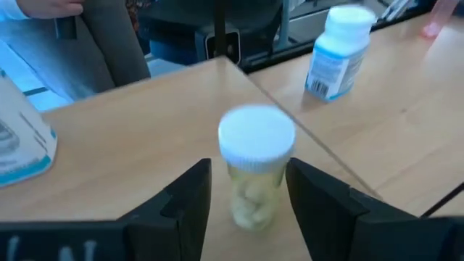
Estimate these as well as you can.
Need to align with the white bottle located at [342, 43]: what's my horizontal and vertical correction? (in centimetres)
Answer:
9 cm right and 5 cm up.
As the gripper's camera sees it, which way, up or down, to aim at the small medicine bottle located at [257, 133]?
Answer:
Up.
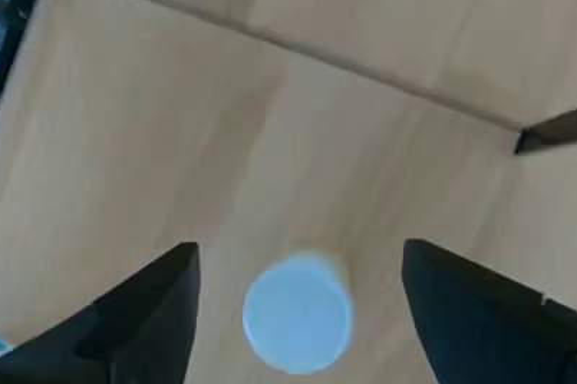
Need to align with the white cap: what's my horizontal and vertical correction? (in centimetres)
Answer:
0 cm left and 1 cm down.
